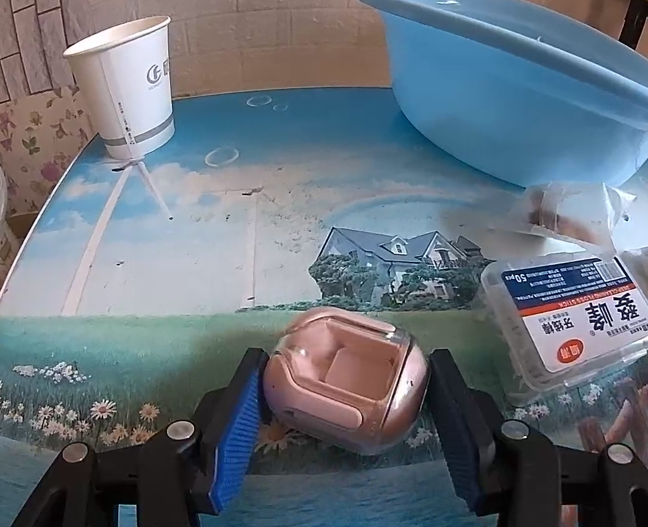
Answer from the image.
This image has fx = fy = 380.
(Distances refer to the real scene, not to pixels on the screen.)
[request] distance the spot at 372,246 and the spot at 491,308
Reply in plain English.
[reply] Straight-line distance, the spot at 372,246 to the spot at 491,308: 6.3cm.
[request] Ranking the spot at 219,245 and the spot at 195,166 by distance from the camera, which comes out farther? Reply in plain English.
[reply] Between the spot at 219,245 and the spot at 195,166, the more distant from the lens is the spot at 195,166.
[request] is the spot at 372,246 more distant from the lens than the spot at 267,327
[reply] Yes
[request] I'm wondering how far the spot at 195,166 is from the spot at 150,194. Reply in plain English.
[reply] The spot at 150,194 and the spot at 195,166 sit about 3.3cm from each other.
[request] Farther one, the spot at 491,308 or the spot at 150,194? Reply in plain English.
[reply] For the spot at 491,308 versus the spot at 150,194, the deeper object is the spot at 150,194.
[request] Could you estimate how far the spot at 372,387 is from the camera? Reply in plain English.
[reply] The depth at the spot at 372,387 is 10.1cm.
